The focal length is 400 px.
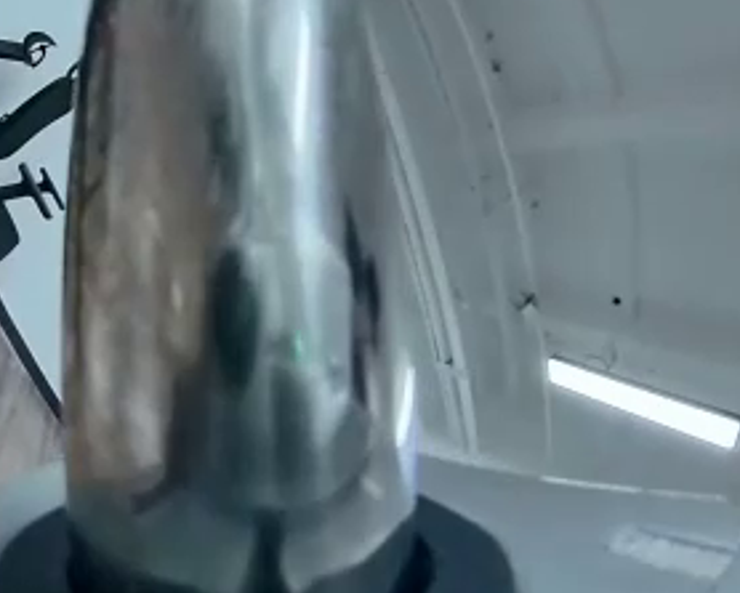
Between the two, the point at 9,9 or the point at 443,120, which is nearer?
the point at 9,9

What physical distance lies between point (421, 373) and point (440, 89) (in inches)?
87.91

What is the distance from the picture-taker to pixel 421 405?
3.845 meters

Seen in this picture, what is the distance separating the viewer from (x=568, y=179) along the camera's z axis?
2.761 metres

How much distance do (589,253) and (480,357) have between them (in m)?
1.350

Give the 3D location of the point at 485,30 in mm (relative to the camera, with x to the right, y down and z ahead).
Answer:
(885, -1730, 2494)

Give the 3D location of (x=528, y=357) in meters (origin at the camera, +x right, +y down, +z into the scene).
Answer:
(1.303, 0.506, 3.474)

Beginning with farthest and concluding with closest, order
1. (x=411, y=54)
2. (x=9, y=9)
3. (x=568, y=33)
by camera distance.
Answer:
(x=411, y=54) → (x=568, y=33) → (x=9, y=9)

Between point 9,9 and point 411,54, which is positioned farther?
point 411,54

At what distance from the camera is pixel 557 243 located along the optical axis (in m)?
3.088

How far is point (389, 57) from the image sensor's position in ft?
8.866

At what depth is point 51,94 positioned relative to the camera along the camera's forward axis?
1.088 metres

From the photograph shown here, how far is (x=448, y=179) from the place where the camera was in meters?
3.075

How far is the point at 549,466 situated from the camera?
323.8 cm

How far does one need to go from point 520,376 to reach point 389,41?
9.397 feet

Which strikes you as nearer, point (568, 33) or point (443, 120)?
point (568, 33)

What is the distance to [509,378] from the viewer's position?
12.232 ft

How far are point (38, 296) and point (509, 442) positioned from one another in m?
3.713

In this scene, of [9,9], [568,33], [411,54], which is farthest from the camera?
[411,54]

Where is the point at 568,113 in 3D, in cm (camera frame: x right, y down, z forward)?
(132.5, -110.7, 249.2)

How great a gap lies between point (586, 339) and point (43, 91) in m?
3.794

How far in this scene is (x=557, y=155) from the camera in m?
2.723

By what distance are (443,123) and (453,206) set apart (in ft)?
2.086
